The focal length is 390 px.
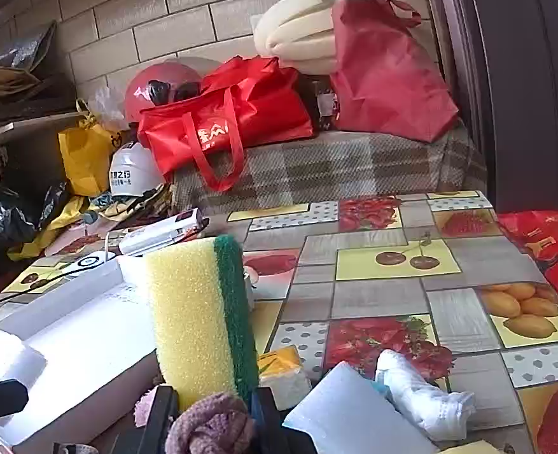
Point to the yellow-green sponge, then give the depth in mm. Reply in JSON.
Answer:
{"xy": [202, 311], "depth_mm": 103}

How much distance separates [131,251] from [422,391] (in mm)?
547

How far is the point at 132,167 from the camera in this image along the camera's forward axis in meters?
1.04

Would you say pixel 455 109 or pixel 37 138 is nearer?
pixel 455 109

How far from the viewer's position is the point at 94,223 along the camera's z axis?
1021 millimetres

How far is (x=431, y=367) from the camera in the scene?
295mm

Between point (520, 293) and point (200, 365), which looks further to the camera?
point (520, 293)

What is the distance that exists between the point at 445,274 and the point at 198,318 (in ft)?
1.34

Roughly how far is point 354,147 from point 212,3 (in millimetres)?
700

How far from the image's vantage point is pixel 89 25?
3.806ft

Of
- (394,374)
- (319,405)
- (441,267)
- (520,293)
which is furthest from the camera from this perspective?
(441,267)

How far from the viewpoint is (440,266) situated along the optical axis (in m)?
0.46

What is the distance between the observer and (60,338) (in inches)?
16.21

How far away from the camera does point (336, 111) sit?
3.178 ft

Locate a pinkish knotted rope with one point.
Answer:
(212,451)

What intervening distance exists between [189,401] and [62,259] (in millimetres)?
734

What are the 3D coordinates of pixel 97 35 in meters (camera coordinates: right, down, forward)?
(-0.598, -0.711, 1.170)

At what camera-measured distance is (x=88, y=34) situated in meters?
1.17

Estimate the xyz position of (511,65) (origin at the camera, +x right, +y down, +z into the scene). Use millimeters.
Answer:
(513, -367, 695)
